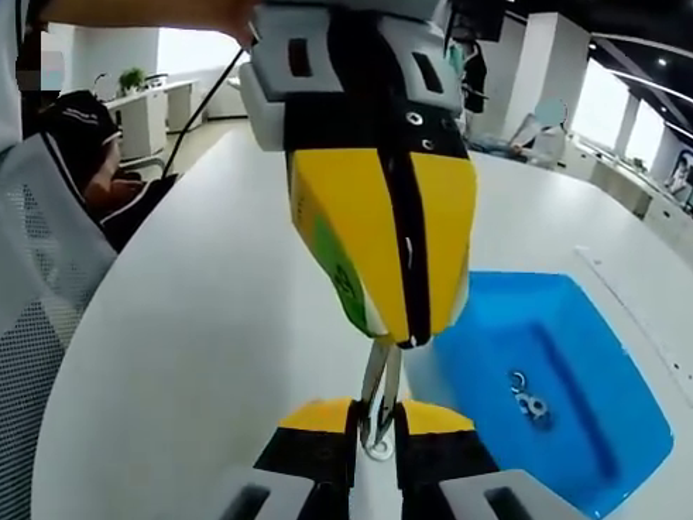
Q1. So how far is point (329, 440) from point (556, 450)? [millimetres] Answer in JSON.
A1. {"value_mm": 163}

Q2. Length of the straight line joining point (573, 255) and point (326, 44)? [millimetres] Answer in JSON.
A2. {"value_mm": 417}

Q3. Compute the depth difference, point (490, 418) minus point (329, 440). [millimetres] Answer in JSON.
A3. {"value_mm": 50}

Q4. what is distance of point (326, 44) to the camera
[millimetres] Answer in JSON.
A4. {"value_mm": 83}

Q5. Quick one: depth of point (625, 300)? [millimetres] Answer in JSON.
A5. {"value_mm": 257}

